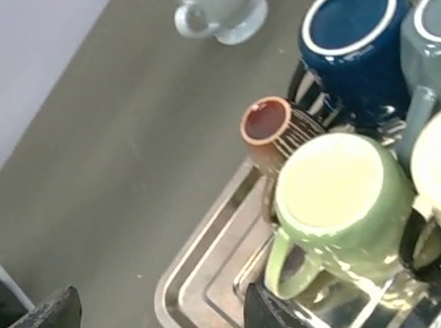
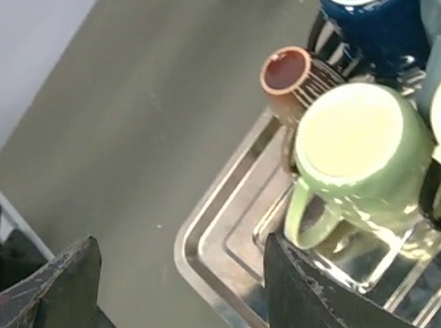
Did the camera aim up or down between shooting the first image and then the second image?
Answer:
down
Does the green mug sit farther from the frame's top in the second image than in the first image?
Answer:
no
